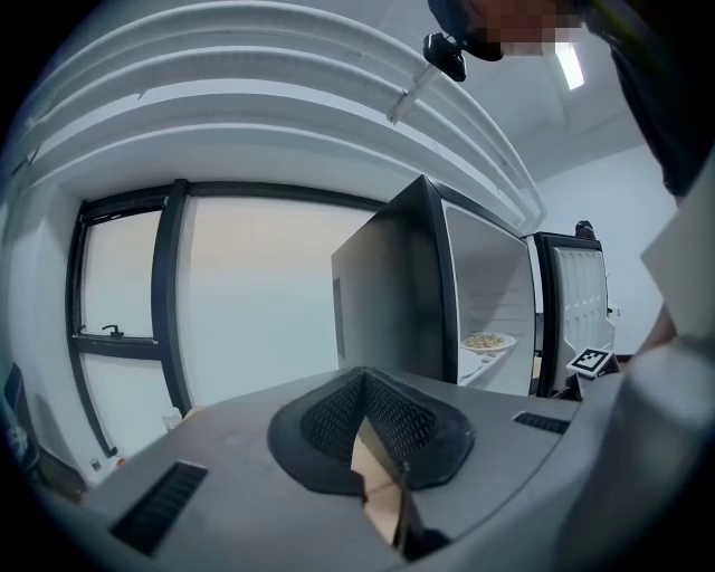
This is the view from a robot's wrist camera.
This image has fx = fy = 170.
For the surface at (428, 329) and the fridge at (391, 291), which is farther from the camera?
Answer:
the fridge at (391, 291)
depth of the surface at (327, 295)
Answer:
93.7 centimetres
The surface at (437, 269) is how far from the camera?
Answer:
14.8 centimetres
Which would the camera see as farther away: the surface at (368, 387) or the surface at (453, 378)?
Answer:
the surface at (453, 378)
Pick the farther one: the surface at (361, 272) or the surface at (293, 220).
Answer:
the surface at (293, 220)
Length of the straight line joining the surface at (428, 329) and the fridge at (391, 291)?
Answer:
7.1 centimetres
